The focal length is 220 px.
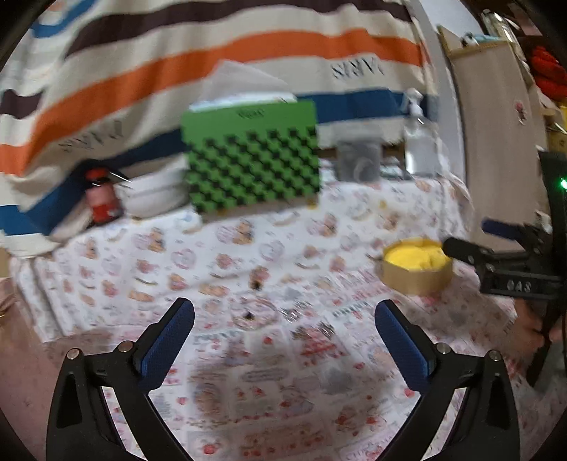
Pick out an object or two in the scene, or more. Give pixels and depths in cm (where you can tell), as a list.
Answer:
- desk (248, 409): 13.7 cm
- thin clear bangle (253, 315)

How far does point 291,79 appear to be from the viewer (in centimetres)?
32.8

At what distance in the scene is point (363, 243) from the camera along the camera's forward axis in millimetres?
363

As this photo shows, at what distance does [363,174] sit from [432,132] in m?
0.24

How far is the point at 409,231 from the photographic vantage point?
383 millimetres

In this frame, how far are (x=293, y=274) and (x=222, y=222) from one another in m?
0.14

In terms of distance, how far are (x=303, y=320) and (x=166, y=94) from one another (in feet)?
1.35

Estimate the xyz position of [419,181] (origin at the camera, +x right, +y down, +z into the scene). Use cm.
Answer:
(26.7, -9.8, 36.2)

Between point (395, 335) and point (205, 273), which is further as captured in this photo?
point (205, 273)

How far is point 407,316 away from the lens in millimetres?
224

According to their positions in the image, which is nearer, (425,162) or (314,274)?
(314,274)

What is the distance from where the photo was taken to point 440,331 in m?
0.18

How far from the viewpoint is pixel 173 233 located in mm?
282

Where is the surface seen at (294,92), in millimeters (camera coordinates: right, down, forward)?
(20, -251, 340)

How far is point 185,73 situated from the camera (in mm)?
281

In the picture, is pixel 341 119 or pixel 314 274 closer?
pixel 314 274

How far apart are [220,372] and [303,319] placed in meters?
0.12

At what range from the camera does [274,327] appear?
0.25 metres
